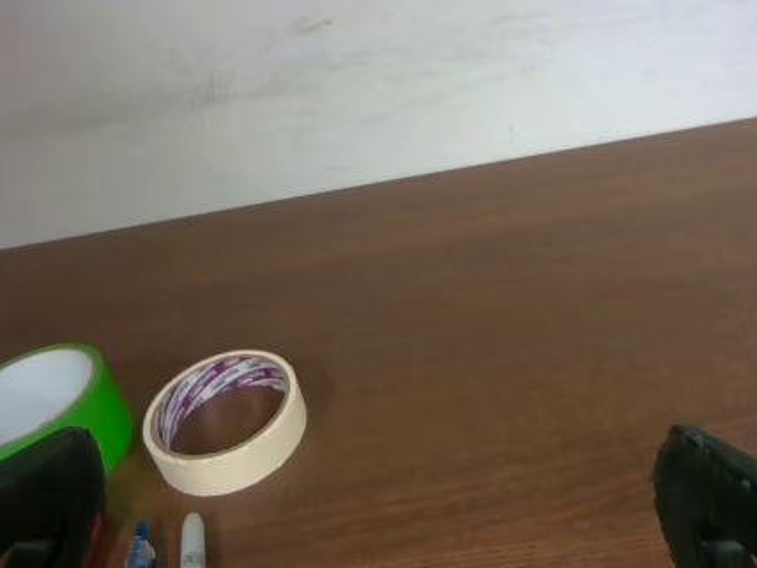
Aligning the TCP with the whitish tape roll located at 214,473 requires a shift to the left.
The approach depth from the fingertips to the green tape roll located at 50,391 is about 21.3 centimeters.
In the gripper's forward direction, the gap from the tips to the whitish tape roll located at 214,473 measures 14.5 centimeters.
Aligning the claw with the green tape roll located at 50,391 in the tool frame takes 21.1 centimeters left and 16.6 centimeters down.
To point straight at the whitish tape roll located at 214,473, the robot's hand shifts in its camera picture down.
